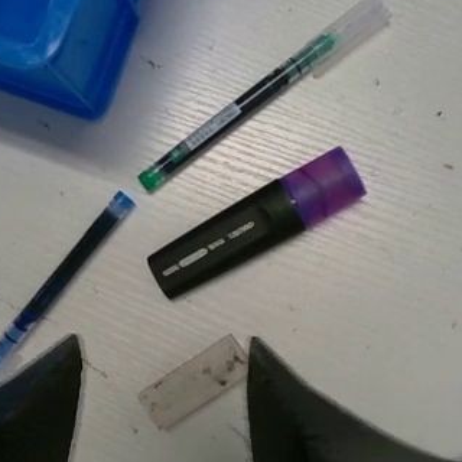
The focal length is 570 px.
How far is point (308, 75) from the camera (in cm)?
27.1
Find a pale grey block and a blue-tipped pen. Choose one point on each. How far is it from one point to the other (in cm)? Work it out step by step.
Pale grey block: at (194, 381), depth ≈ 26.8 cm
Blue-tipped pen: at (57, 285), depth ≈ 28.3 cm
Offset in the image plane ≈ 8.2 cm
Depth offset = 28.3 - 26.8 = 1.5 cm
Total distance = √(offset in the image plane² + depth offset²) = √(8.2² + 1.5²) = 8.3 cm
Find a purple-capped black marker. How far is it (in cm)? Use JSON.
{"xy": [251, 227], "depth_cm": 26.0}
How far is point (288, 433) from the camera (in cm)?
8.6
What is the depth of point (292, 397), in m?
0.10
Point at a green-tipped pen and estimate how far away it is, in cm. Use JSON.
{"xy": [266, 83], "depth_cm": 26.7}
